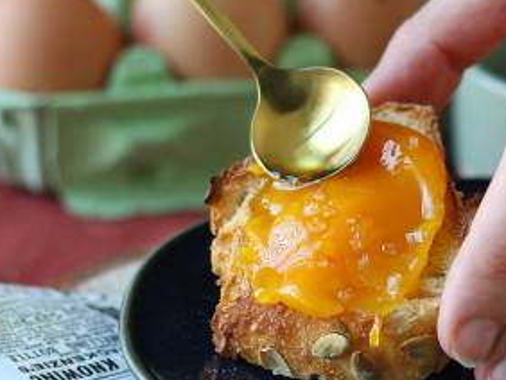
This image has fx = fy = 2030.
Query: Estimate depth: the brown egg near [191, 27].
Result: I'd say 62.5 cm.
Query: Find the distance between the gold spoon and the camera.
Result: Depth: 46.2 cm.
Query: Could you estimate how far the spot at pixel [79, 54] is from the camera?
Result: I'd estimate 61.6 cm.
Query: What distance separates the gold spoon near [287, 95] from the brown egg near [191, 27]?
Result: Around 17.1 cm, point to point.
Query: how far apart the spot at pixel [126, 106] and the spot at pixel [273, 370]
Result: They're about 20.7 cm apart.
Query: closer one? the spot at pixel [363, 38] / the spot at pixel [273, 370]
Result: The spot at pixel [273, 370] is in front.
